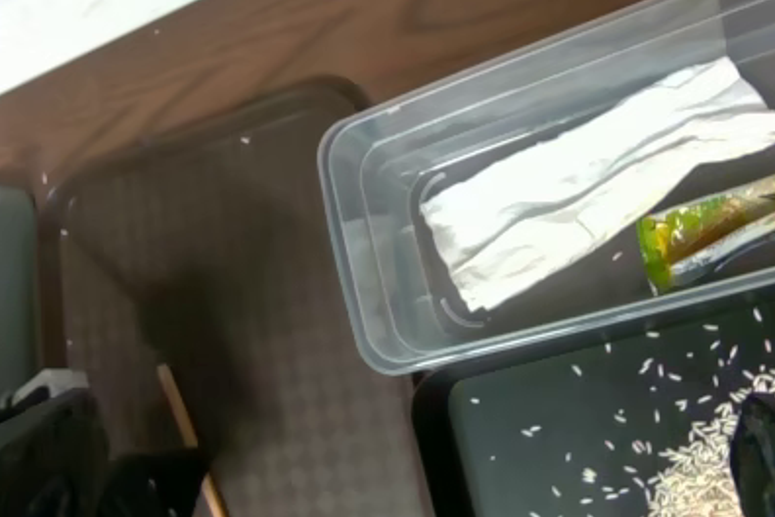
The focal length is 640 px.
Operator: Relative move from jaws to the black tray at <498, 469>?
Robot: 50 mm right, 220 mm down and 206 mm forward
